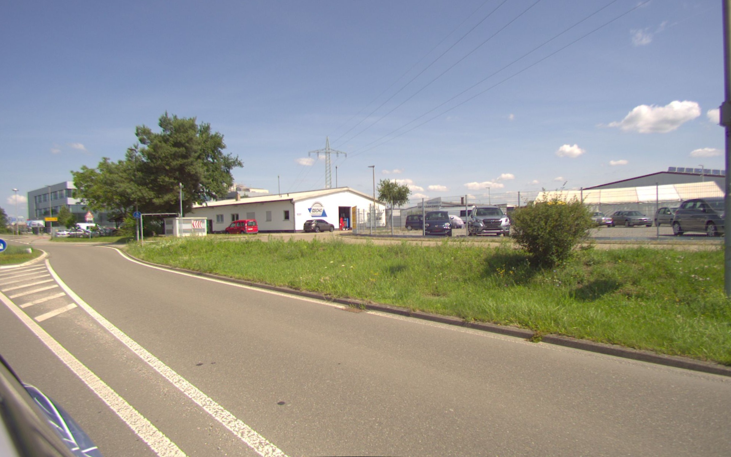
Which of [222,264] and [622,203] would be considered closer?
[222,264]

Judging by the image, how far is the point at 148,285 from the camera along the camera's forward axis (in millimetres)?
10253

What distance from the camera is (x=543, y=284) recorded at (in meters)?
6.81

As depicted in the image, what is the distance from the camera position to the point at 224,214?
56.0 meters

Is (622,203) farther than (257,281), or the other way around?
(622,203)

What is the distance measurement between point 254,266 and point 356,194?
151 feet

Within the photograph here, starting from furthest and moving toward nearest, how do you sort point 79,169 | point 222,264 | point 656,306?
point 79,169, point 222,264, point 656,306

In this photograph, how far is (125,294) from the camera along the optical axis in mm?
8833

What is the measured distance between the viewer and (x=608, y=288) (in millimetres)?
6297

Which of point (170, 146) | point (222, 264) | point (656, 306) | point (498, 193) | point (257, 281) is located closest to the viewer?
point (656, 306)

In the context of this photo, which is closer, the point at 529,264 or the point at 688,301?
the point at 688,301

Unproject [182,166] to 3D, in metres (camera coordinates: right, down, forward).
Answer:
(-15.89, -5.32, 34.15)

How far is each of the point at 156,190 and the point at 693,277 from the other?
1436 inches

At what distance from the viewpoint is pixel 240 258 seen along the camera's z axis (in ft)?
42.3

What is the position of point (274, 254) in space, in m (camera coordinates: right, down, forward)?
(-2.82, 0.86, 12.54)

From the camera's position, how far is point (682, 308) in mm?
5347

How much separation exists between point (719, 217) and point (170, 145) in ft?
118

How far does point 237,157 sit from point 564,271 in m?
44.3

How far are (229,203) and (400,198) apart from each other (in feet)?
86.5

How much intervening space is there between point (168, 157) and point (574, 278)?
3348 centimetres

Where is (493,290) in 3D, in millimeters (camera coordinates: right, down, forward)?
(2487, 1129, 7047)

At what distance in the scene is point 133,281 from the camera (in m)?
11.0

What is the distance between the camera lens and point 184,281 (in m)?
10.8
